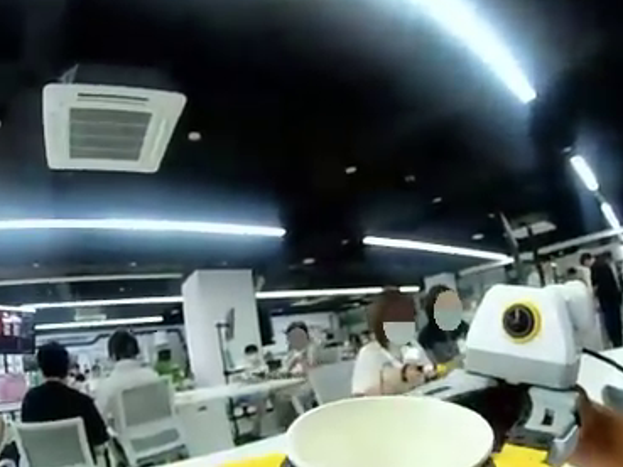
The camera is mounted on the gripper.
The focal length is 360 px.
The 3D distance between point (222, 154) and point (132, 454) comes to 236 centimetres.
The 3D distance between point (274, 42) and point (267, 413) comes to 333 centimetres.
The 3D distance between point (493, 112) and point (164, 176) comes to 290 centimetres.
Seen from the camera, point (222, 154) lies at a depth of 296 centimetres.
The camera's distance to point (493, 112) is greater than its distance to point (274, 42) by 71 centimetres.
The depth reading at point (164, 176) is 307 centimetres.
